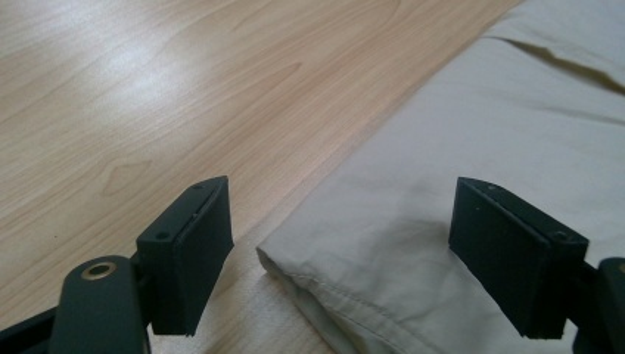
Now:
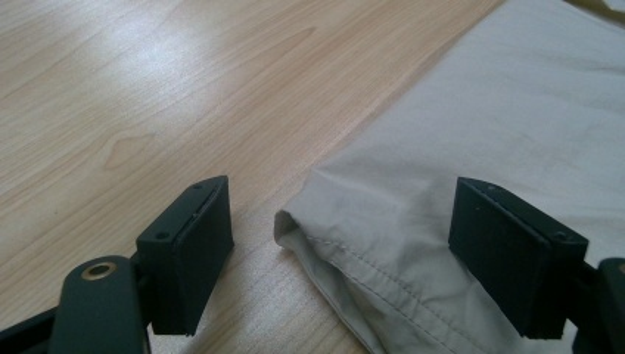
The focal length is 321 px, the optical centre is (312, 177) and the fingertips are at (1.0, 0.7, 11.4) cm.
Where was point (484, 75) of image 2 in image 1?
[450, 113]
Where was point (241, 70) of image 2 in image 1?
[232, 101]
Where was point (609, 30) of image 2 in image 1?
[553, 76]
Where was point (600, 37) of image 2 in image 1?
[546, 82]
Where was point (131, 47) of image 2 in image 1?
[128, 77]
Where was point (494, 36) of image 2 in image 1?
[459, 77]
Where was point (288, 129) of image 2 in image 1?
[276, 158]
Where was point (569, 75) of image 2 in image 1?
[521, 115]
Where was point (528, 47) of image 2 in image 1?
[487, 89]
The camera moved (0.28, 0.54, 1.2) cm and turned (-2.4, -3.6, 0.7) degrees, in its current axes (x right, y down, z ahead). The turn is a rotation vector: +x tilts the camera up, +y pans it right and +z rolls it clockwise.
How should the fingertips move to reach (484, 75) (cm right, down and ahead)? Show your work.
Match in image 1: (450, 113)
Lens distortion: small
Corrected for the turn = (450, 113) rotated by (2.4, 3.6, -0.7) degrees = (475, 95)
Parallax in y = 95 - 75 = 20 px
Pixels from centre = 95 - 177 = -82 px
Depth = (focal length · move down - pixels from centre · move ahead) / parallax = (321 · 0.54 - (-82) · 1.2) / 20 = (173.34 - (-98.4)) / 20 = 271.74 / 20 = 13.6 cm
Right of the camera = (x - centre x) · depth / focal length = (484 - 312) · 13.6 / 321 = 7.3 cm
Down from the camera = (y - centre y) · depth / focal length = (75 - 177) · 13.6 / 321 = -4.3 cm
From the fingertips = (right, down, depth) - fingertips = (7.3, -4.3, 13.6) - (1.0, 0.7, 11.4) = (6.3, -5.0, 2.2) cm
If I closed now, would that point be between the fingertips? no
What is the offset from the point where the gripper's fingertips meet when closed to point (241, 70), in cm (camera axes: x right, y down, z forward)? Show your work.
Match in image 1: (232, 101)
Lens distortion: small
Corrected for the turn = (232, 101) rotated by (2.4, 3.6, -0.7) degrees = (251, 89)
Parallax in y = 89 - 70 = 19 px
Pixels from centre = 89 - 177 = -88 px
Depth = (focal length · move down - pixels from centre · move ahead) / parallax = (321 · 0.54 - (-88) · 1.2) / 19 = (173.34 - (-105.6)) / 19 = 278.94 / 19 = 14.7 cm
Right of the camera = (x - centre x) · depth / focal length = (241 - 312) · 14.7 / 321 = -3.3 cm
Down from the camera = (y - centre y) · depth / focal length = (70 - 177) · 14.7 / 321 = -4.9 cm
From the fingertips = (right, down, depth) - fingertips = (-3.3, -4.9, 14.7) - (1.0, 0.7, 11.4) = (-4.3, -5.6, 3.3) cm
If I closed now, would that point be between the fingertips? no
